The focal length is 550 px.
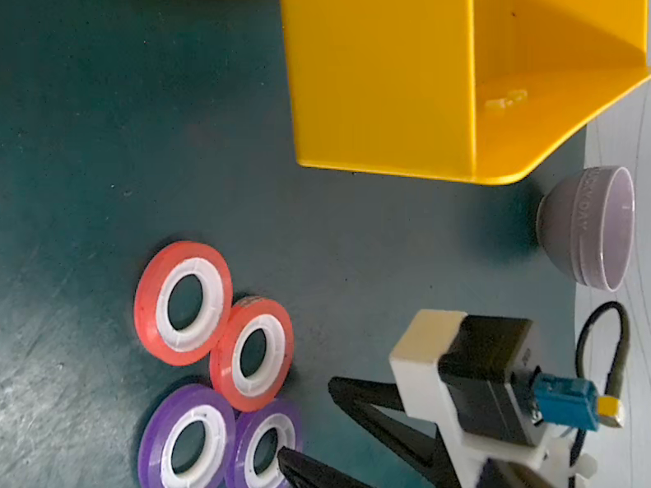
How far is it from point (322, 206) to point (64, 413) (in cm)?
17.0

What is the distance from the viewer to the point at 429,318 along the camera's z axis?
0.815ft

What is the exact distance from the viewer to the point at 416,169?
15.4cm

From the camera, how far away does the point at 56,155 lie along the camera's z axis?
0.612 feet

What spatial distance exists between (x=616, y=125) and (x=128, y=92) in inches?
27.66

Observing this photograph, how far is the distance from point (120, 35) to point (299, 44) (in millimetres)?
83

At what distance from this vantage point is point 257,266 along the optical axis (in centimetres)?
28.2

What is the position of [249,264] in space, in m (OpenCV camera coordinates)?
(-0.040, 0.009, 0.277)

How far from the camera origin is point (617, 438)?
2.642 ft

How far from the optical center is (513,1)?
28.9 centimetres

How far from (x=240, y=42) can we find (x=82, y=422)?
6.70 inches

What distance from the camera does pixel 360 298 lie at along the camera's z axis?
362 mm

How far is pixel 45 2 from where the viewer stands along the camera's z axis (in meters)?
0.17

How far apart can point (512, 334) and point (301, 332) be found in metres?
0.12

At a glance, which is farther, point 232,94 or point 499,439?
point 232,94

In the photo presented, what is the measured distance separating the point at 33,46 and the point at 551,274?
1.976 ft

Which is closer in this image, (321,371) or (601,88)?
(601,88)

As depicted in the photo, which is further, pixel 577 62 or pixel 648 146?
pixel 648 146

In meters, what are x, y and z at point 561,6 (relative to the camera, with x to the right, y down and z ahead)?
(0.108, -0.107, 0.278)

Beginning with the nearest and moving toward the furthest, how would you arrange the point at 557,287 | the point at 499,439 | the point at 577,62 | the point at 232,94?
the point at 499,439 < the point at 232,94 < the point at 577,62 < the point at 557,287

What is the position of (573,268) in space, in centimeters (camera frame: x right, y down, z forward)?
(22.3, 1.7, 58.1)

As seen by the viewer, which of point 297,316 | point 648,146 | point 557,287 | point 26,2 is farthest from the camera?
point 648,146

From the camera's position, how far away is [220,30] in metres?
0.24
